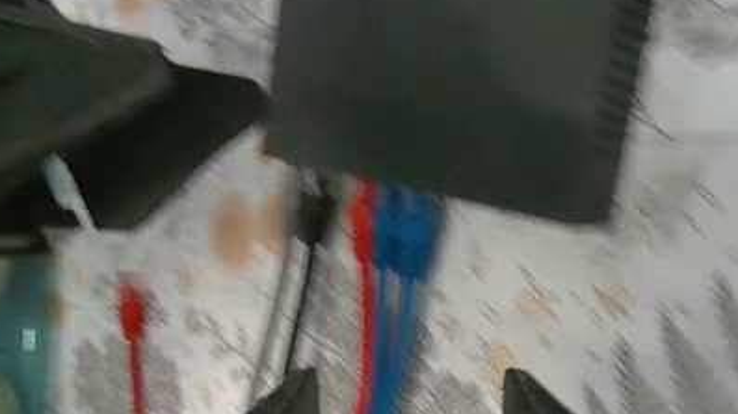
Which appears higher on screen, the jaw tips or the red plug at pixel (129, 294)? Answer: the red plug at pixel (129, 294)
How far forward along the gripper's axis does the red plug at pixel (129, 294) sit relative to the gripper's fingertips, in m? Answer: about 0.199 m
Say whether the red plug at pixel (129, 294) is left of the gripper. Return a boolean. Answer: true
